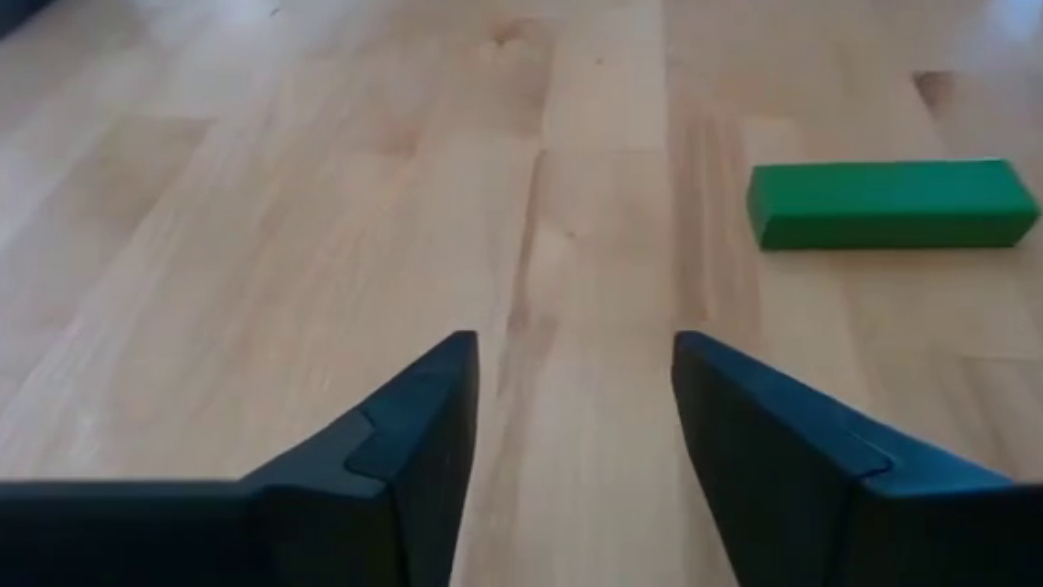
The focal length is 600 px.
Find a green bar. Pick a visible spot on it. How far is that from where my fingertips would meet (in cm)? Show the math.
Where the fingertips would meet: at (571, 366), depth ≈ 11.0 cm
Green bar: at (931, 202), depth ≈ 17.0 cm
Ahead = object depth − fingertip depth = 17.0 − 11.0 = 6.0 cm
Right of the fingertips ≈ 10.9 cm
Down from the fingertips ≈ -3.6 cm
Total distance = √(ahead² + right² + down²) = √(6.0² + 10.9² + (-3.6)²) = 13.0 cm
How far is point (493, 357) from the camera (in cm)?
16.6
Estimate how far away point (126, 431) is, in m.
0.161
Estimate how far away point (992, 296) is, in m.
0.166
